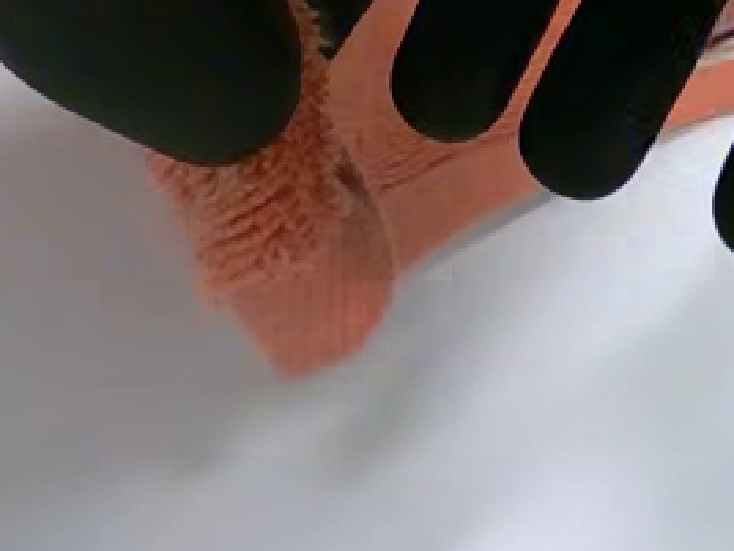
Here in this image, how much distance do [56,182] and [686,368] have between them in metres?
0.173

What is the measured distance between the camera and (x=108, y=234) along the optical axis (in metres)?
0.210

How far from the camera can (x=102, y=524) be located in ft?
0.670

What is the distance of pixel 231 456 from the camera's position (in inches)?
8.57

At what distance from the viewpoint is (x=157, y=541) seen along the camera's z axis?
0.209m

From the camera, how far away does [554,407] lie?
0.261 meters

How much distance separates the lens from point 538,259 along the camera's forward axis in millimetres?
273

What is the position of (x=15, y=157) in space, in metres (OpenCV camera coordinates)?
(-0.065, -0.022, 0.204)

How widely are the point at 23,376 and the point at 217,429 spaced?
3.8 centimetres

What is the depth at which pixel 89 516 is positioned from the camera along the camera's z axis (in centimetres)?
20.3

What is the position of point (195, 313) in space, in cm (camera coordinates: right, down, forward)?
(-3.3, 0.7, 21.7)

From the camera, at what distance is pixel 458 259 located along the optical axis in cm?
25.6

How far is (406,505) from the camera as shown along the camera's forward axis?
9.27 inches

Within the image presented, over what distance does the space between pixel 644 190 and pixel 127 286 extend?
15.6cm

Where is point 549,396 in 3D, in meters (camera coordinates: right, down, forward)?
(0.044, 0.029, 0.261)
